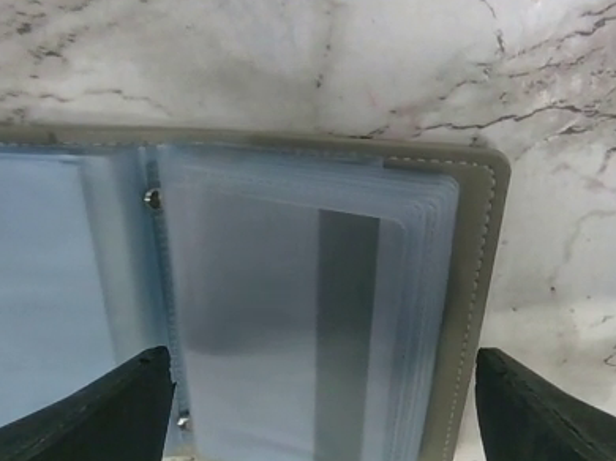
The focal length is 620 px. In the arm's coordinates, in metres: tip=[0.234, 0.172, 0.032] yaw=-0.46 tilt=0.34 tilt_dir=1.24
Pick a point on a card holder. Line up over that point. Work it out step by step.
Card holder: pixel (286, 270)
Where the gripper would land: (322, 362)
Offset right in the image ≈ -0.008 m
Offset up in the image ≈ 0.024 m
Image right, in the arm's axes = (cos(yaw), sin(yaw)) = (cos(-0.46), sin(-0.46)) = (0.896, -0.444)
Image up, in the arm's axes = (-sin(yaw), cos(yaw)) = (0.444, 0.896)
Move = offset right * image right + offset up * image up = -0.008 * (0.896, -0.444) + 0.024 * (0.444, 0.896) = (0.003, 0.025) m
Goal = tip + move = (0.234, 0.172) + (0.003, 0.025) = (0.237, 0.197) m
Length of the move = sqrt(0.003^2 + 0.025^2) = 0.025 m
Lined up already (within 0.02 m)? 0.025 >= 0.02, so no
